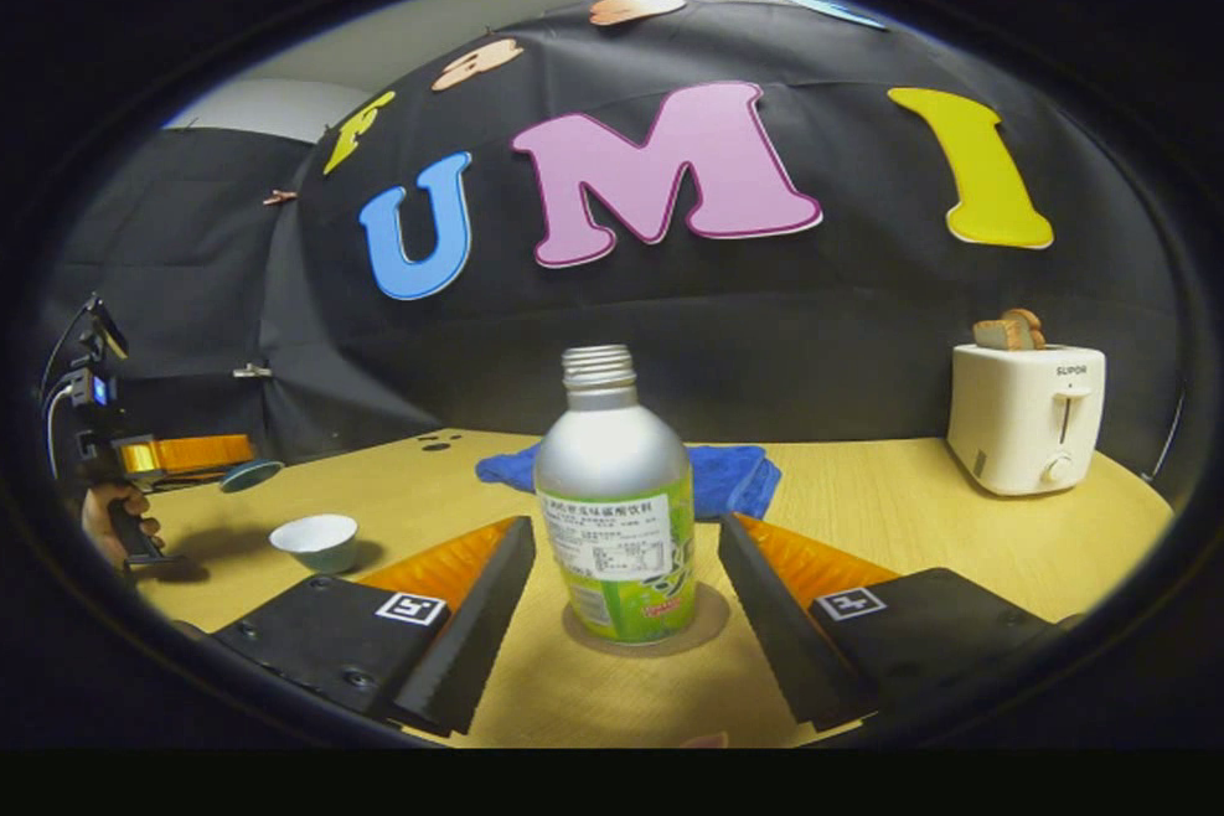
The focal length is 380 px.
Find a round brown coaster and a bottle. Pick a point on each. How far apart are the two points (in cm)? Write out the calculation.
Round brown coaster: at (698, 625), depth ≈ 18.6 cm
Bottle: at (614, 506), depth ≈ 14.4 cm
Gap across the image ≈ 12.2 cm
Depth gap = 18.6 - 14.4 = 4.2 cm
Total distance = √(gap across the image² + depth gap²) = √(12.2² + 4.2²) = 12.9 cm
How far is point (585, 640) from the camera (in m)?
0.182
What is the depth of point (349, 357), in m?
0.608
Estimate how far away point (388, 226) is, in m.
0.511
